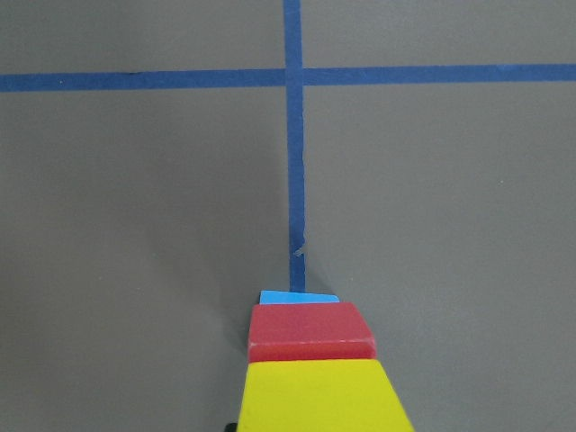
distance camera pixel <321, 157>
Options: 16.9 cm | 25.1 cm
25.1 cm
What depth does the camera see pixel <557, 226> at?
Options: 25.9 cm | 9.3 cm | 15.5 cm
25.9 cm
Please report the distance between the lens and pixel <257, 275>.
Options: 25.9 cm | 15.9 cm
25.9 cm
